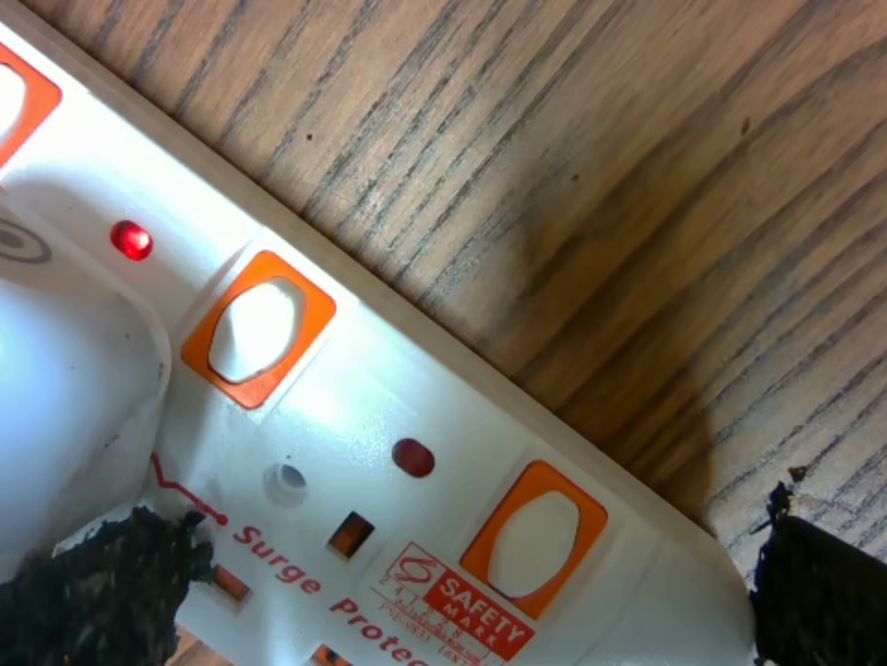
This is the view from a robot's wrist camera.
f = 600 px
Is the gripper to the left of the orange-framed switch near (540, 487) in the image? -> Yep.
